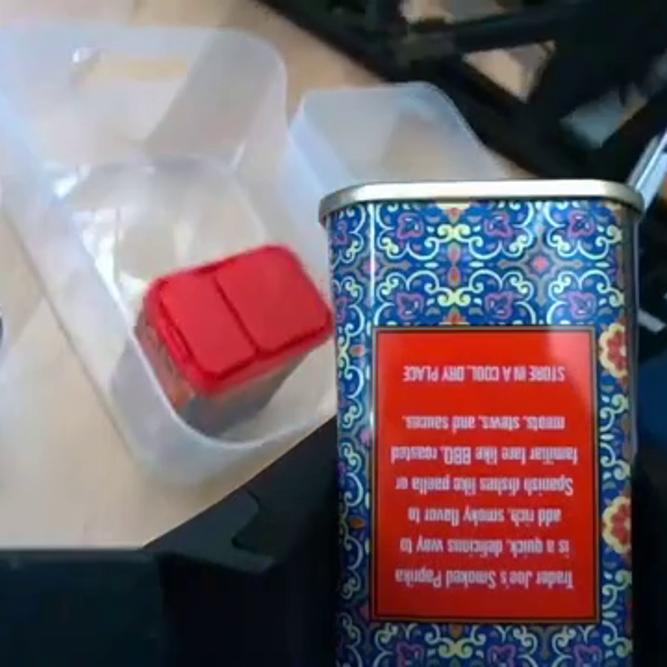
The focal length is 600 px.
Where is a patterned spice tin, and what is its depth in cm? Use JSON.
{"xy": [482, 267], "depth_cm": 7.9}
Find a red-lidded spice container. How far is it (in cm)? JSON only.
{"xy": [236, 317], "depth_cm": 22.6}
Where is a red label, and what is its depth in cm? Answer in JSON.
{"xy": [488, 528], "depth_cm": 7.7}
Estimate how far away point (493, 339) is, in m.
0.079
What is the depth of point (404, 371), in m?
0.079
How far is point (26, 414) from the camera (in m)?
0.251
